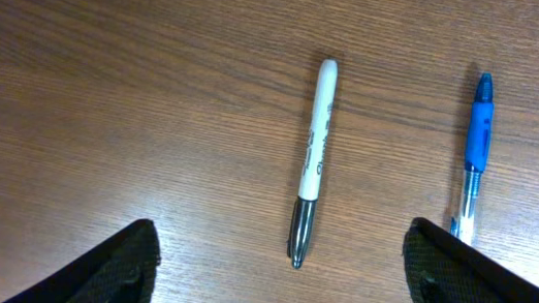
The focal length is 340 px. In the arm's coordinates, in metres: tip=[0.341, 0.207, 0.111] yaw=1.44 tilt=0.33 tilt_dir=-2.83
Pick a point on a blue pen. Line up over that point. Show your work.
Blue pen: pixel (477, 147)
Going straight down, the gripper lands at: (311, 145)
Error right in the picture ≈ 0.095 m
Error up in the picture ≈ 0.002 m
Picture right, in the arm's axes = (cos(yaw), sin(yaw)) = (cos(1.44), sin(1.44)) = (0.130, 0.991)
Picture up, in the arm's axes = (-sin(yaw), cos(yaw)) = (-0.991, 0.130)
Move = error right · picture right + error up · picture up = 0.095 · (0.130, 0.991) + 0.002 · (-0.991, 0.130) = (0.010, 0.094) m
New position = tip + move = (0.341, 0.207) + (0.010, 0.094) = (0.351, 0.301) m
Length of the move = √(0.010² + 0.094²) = 0.095 m
Lined up before the move (within 0.02 m)? 0.095 ≥ 0.02, so no
